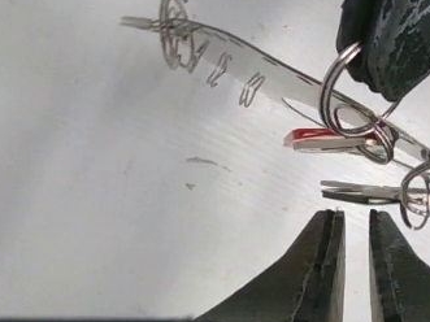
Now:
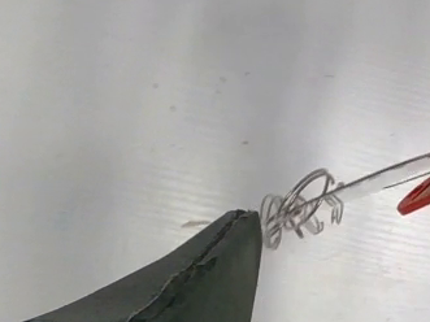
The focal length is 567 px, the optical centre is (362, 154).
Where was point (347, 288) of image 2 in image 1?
hidden
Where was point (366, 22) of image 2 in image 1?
hidden
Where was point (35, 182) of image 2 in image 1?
[56, 81]
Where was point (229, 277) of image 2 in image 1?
on the gripper
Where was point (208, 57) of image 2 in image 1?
out of view
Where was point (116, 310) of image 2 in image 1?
on the gripper
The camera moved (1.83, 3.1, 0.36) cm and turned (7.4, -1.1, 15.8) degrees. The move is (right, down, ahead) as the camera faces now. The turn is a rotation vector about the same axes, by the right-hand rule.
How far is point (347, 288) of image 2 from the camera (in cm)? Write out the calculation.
Match in image 1: hidden, so can't triangulate
Estimated depth ≈ 35.6 cm
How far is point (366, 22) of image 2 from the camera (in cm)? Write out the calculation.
Match in image 1: hidden, so can't triangulate
Estimated depth ≈ 39.2 cm
